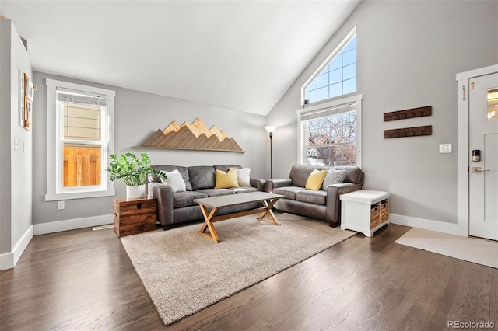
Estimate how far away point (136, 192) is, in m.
3.080
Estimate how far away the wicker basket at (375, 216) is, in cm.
291.8
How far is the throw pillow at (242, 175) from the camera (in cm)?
431.6
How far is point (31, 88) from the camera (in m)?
2.493
